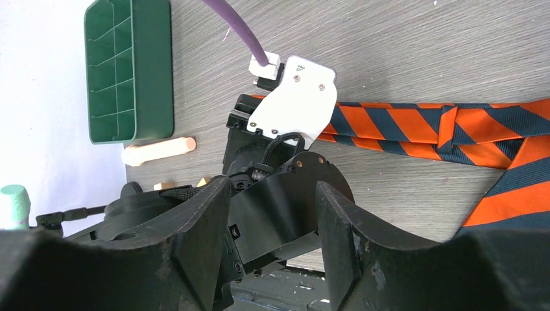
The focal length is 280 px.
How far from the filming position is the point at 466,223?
261mm

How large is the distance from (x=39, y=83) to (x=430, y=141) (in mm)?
839

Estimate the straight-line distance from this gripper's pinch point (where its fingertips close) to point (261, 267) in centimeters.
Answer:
6.2

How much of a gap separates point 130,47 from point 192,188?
0.47m

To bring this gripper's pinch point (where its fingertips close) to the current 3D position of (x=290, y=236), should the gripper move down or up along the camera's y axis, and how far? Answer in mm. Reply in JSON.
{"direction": "down", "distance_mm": 23}

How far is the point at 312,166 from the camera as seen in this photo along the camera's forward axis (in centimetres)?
16.4

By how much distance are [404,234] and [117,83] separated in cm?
64.1

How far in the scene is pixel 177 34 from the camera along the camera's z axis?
21.78 inches

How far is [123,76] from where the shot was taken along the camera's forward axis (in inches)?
22.54

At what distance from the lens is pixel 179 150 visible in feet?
1.71

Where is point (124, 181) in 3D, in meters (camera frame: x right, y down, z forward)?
(-0.402, 0.066, 0.739)

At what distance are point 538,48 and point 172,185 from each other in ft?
1.89

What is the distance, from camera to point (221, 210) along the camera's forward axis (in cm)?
12.9

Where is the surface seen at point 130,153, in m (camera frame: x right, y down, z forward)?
(-0.323, -0.005, 0.615)

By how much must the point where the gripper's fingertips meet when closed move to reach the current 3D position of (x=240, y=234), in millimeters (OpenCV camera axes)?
(-17, 27, 7)

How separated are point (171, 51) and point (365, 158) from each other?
1.472 feet

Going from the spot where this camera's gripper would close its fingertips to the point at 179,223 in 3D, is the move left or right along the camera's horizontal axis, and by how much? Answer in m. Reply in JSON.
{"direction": "left", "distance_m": 0.028}

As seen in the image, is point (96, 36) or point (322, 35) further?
point (96, 36)

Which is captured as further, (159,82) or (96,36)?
(96,36)

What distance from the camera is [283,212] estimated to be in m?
0.14

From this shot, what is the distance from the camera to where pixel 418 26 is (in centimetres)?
28.7

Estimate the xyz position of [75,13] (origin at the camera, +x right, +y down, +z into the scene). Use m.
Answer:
(-0.538, -0.381, 0.742)

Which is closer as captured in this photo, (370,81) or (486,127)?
(486,127)

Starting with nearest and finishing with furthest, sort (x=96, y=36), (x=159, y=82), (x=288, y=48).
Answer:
(x=288, y=48)
(x=159, y=82)
(x=96, y=36)

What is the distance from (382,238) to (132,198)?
155mm

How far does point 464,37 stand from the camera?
0.862 ft

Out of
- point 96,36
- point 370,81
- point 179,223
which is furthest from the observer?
point 96,36
